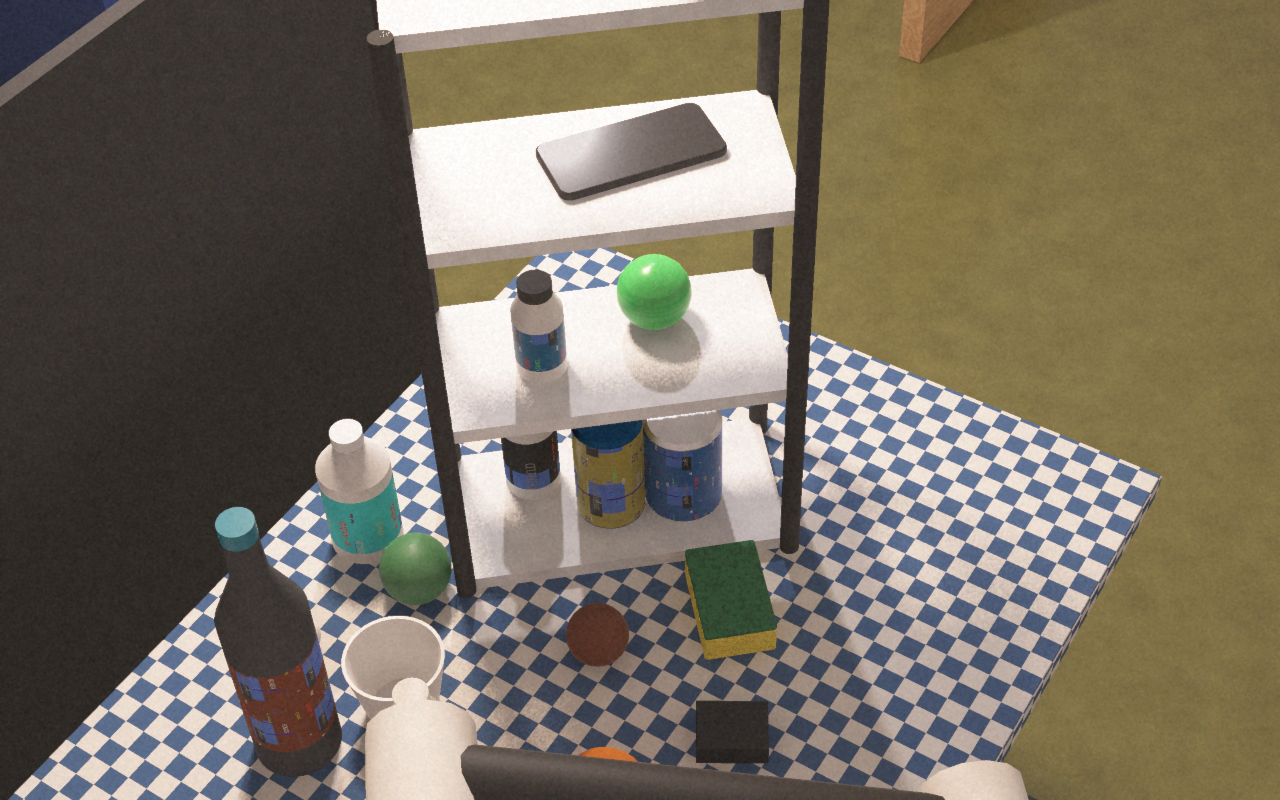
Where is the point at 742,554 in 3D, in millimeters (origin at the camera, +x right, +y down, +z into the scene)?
(94, 142, 1714)

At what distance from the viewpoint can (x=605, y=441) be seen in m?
1.68

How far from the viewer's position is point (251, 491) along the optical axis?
7.043ft

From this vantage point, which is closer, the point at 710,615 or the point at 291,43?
the point at 710,615

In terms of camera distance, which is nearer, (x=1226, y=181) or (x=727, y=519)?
(x=727, y=519)

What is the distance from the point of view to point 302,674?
1516mm

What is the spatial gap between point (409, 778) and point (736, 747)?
0.52m

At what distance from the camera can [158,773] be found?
1614mm

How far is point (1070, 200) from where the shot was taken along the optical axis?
3.06m

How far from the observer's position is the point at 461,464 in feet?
5.99

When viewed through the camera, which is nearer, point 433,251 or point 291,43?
point 433,251

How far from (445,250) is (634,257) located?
5.148 ft

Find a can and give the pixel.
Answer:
(683, 464)

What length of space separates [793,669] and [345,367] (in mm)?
787

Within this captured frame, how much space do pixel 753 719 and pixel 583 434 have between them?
297mm

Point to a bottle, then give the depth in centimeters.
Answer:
(358,494), 169.2 centimeters

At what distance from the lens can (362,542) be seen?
174.1cm

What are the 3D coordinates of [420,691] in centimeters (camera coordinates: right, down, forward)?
(-17.9, 23.8, 152.1)

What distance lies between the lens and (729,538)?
5.757 feet
